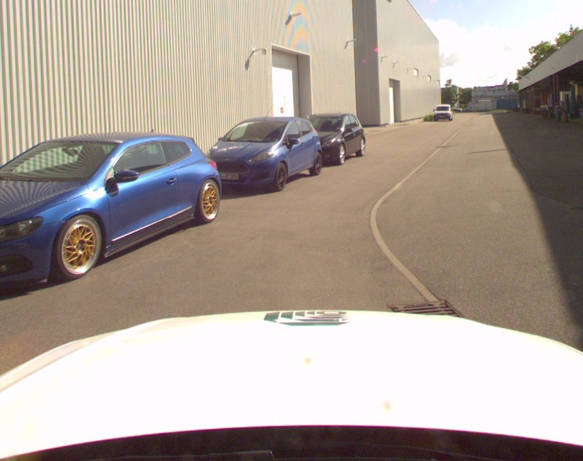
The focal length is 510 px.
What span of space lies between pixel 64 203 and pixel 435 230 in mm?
4326

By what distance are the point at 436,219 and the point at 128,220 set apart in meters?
4.05

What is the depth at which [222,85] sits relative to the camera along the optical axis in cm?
1706

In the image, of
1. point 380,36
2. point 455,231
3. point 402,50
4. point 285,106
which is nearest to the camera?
point 455,231

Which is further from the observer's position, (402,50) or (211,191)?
(402,50)

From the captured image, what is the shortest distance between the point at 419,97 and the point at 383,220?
62452 millimetres

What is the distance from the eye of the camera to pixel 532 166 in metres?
11.7

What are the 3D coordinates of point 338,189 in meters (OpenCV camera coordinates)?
(0.94, -0.82, 10.15)

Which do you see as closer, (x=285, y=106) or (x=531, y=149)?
(x=531, y=149)

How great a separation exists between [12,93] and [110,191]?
574cm

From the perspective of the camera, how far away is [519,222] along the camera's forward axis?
21.0 ft

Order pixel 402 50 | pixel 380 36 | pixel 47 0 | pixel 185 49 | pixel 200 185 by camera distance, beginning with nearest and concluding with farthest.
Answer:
pixel 200 185 < pixel 47 0 < pixel 185 49 < pixel 380 36 < pixel 402 50

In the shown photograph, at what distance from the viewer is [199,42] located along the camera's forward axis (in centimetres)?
1549

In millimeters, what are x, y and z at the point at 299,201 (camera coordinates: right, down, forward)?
(143, -533, 9041)

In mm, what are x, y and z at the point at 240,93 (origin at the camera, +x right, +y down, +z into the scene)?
(-1914, -4993, 18299)

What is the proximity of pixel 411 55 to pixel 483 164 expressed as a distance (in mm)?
51159

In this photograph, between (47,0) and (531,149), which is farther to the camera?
(531,149)

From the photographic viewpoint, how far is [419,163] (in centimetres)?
1474

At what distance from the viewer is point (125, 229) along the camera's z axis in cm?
585

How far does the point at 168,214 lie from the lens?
6.54 meters

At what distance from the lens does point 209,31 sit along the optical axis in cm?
1600

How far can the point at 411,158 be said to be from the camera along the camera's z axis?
16035mm

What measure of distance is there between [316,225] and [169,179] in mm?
2104
